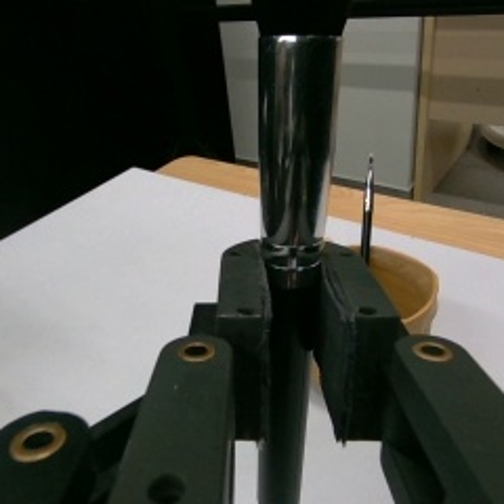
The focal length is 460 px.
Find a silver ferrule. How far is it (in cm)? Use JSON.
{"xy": [301, 57], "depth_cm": 6.5}
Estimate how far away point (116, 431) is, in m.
0.064
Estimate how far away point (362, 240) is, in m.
0.287
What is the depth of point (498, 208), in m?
1.533
